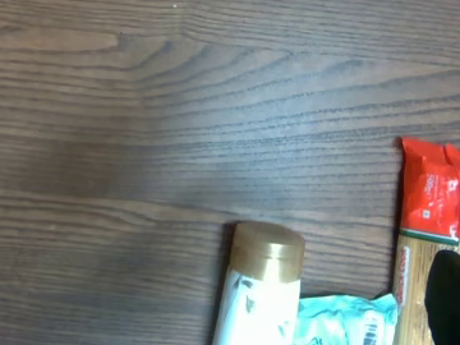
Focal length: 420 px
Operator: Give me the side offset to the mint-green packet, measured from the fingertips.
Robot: Right 0.098 m.
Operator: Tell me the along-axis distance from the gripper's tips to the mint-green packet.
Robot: 0.123 m.
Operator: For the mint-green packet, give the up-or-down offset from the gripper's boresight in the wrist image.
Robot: Down 0.172 m.
